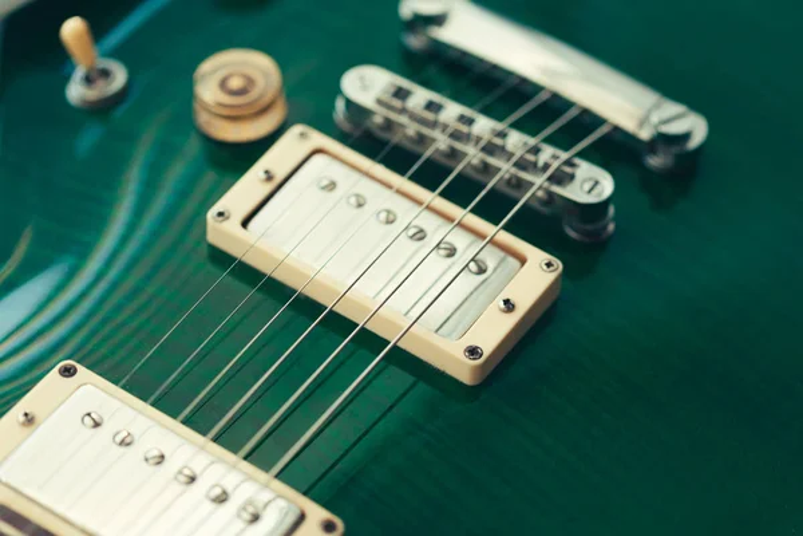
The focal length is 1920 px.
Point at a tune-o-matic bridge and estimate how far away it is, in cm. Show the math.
Location: (482, 138)
Endpoints: (340, 82), (613, 213)
Size in the image = sqrt((613 - 340)^2 + (213 - 82)^2) = 303 px
True size ≈ 8.6 cm
Depth = focal length * true size / size in the image = 1920 * 8.6 / 303 = 54.5 cm
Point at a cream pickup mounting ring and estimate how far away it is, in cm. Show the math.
Location: (383, 252)
Endpoints: (238, 182), (533, 322)
Size in the image = sqrt((533 - 238)^2 + (322 - 182)^2) = 327 px
True size ≈ 8.9 cm
Depth = focal length * true size / size in the image = 1920 * 8.9 / 327 = 52.3 cm
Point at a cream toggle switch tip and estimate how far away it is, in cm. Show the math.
Location: (79, 42)
Endpoints: (70, 18), (91, 70)
Size in the image = sqrt((91 - 70)^2 + (70 - 18)^2) = 56 px
True size ≈ 1.7 cm
Depth = focal length * true size / size in the image = 1920 * 1.7 / 56 = 58.3 cm
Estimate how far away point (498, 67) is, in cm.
58.1
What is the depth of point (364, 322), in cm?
51.3
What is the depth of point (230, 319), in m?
0.522
